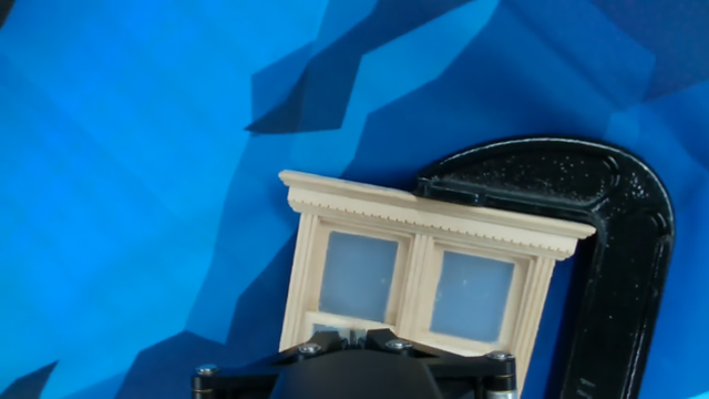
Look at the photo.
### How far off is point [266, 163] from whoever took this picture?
Close to 283 millimeters.

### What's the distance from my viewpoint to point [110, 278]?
298 millimeters, roughly.

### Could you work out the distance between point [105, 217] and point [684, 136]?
My estimate is 324 millimeters.

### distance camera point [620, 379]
Somewhere near 270 millimeters.

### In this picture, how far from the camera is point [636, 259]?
265 millimeters, roughly.

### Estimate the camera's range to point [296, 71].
It's 276 millimeters away.

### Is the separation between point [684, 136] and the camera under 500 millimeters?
Yes.

